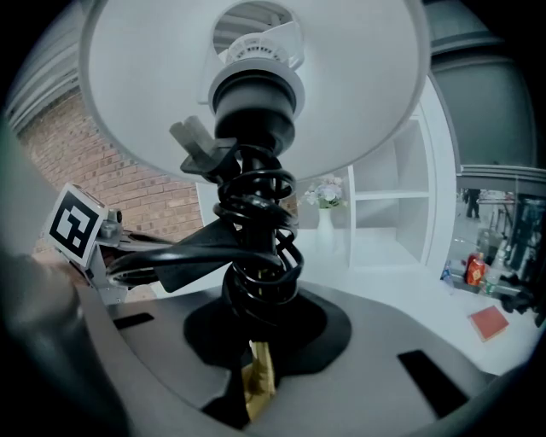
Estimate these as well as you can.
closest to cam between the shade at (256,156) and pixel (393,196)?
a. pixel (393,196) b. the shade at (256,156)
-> b
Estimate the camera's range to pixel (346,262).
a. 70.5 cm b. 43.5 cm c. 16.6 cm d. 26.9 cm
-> b
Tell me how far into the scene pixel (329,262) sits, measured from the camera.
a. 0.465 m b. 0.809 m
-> a
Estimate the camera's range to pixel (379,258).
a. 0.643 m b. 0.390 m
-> b
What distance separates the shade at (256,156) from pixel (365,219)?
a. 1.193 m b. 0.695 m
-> b
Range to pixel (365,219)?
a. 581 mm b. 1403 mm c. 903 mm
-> a
